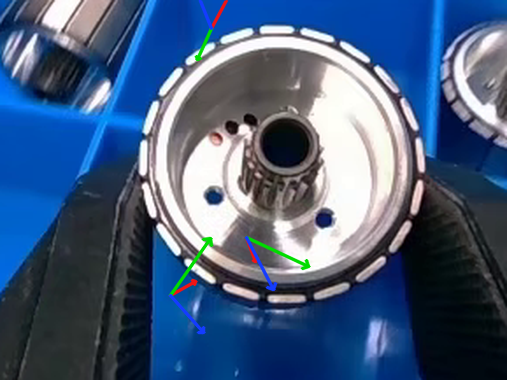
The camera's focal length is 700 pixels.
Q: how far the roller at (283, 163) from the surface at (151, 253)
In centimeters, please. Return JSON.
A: {"estimate_cm": 2.1}
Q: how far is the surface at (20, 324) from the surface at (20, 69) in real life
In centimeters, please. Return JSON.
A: {"estimate_cm": 10.0}
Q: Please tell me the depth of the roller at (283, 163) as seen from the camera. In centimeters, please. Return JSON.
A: {"estimate_cm": 9.6}
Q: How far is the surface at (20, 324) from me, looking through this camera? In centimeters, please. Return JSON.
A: {"estimate_cm": 6.7}
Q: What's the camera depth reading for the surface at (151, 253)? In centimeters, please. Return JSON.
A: {"estimate_cm": 9.3}
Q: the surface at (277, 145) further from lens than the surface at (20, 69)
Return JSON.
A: {"estimate": false}
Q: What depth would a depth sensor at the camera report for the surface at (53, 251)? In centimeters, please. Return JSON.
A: {"estimate_cm": 7.4}
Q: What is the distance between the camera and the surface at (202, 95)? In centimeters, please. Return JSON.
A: {"estimate_cm": 9.7}
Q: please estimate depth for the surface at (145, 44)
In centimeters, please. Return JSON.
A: {"estimate_cm": 13.6}
